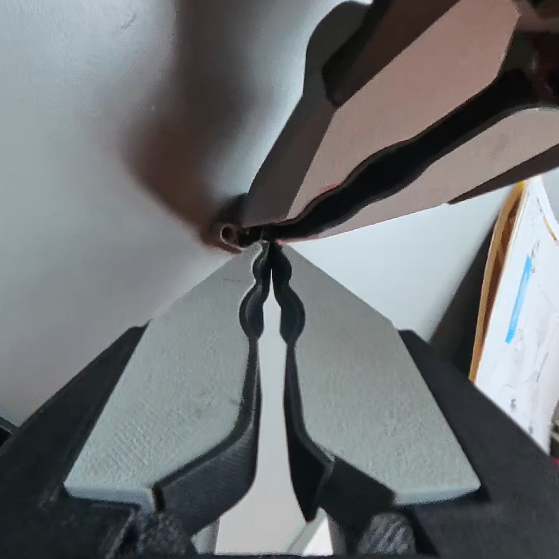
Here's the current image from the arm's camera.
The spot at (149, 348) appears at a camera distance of 9 centimetres.
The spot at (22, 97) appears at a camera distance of 12 centimetres.
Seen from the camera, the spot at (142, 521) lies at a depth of 6 centimetres.
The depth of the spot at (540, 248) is 34 centimetres.
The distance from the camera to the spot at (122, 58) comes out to 14 centimetres.
